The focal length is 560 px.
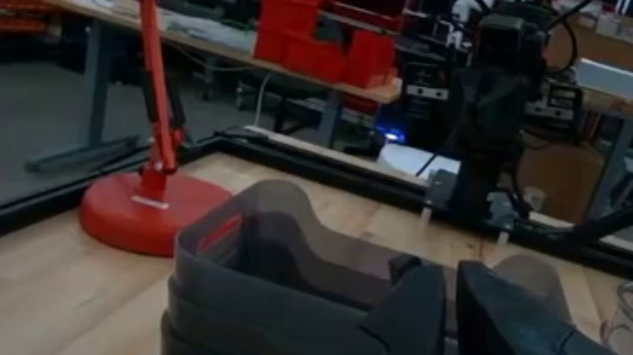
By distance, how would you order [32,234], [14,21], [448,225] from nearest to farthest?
[32,234] → [448,225] → [14,21]

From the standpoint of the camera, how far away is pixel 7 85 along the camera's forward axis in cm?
376.5

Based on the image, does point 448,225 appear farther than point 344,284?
Yes

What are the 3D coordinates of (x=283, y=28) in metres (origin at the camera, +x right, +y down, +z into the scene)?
(-0.121, -0.593, 2.306)

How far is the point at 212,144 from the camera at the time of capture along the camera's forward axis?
0.824 metres

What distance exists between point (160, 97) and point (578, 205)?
262.2 centimetres

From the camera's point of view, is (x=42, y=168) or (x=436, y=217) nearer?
(x=436, y=217)

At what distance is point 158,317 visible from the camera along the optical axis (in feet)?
1.408

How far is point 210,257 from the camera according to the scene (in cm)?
32.7

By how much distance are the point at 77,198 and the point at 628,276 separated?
688mm

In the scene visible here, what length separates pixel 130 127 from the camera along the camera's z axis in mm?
3437

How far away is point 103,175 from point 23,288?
7.92 inches

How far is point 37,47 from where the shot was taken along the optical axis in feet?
13.725

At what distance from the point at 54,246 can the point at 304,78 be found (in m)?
1.922

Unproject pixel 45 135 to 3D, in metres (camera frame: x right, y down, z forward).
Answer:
(-1.358, -0.208, 3.116)

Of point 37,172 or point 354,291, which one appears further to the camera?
point 37,172

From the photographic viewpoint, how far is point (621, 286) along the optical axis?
0.690 m

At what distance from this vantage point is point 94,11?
8.021 ft

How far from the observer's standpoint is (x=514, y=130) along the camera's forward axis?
545 millimetres

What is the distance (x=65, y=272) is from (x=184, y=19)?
2366 millimetres

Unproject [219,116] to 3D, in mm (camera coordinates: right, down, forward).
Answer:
(-600, -384, 3745)

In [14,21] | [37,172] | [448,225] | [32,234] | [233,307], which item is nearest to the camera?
[233,307]
